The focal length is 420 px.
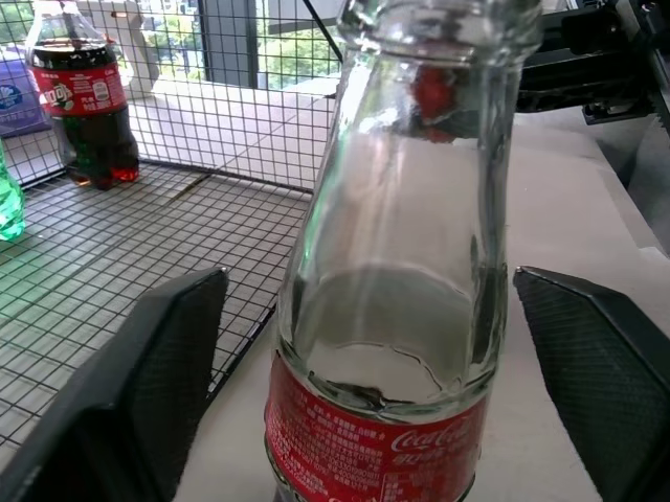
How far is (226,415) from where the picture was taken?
0.589 ft

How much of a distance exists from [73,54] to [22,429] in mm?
252

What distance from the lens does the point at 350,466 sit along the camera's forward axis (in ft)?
0.277

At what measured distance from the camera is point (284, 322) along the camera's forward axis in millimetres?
88

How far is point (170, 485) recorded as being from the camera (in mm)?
69

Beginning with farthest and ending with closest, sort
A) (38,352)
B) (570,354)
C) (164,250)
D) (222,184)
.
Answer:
1. (222,184)
2. (164,250)
3. (38,352)
4. (570,354)

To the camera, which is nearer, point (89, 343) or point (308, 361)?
point (308, 361)

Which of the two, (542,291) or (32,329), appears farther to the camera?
(32,329)

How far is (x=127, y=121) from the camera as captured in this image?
13.50 inches

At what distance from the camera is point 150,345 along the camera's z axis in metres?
0.064

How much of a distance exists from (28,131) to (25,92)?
39mm

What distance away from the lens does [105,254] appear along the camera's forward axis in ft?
0.904

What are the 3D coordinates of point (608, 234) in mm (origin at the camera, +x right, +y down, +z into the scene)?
(222, -15, 332)

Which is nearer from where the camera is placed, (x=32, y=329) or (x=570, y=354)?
(x=570, y=354)

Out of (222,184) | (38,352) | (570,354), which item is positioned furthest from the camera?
(222,184)

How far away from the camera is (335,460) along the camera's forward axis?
8.6 cm

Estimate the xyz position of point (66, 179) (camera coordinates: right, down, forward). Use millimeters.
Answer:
(-237, -66, 363)

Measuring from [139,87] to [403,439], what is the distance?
0.631 metres

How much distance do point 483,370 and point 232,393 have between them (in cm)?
13.7

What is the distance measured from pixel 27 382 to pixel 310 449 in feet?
0.559

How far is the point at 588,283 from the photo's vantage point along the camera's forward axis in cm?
7.9

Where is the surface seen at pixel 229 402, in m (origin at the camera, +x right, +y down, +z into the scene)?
(-0.047, 0.067, 0.185)
